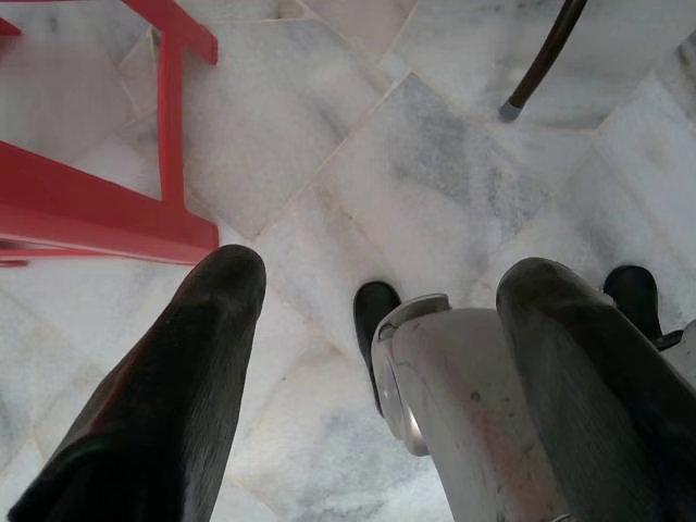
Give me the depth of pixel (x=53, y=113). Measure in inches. 25.1 in, roughly.
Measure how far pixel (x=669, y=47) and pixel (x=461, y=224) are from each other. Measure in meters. About 0.382 m.
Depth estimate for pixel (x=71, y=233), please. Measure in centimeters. About 38.2 cm from the camera.
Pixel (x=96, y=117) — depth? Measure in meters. Around 0.634 m.
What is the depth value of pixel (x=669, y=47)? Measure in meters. I'd estimate 0.613 m.
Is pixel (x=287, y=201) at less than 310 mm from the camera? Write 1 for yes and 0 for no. 0
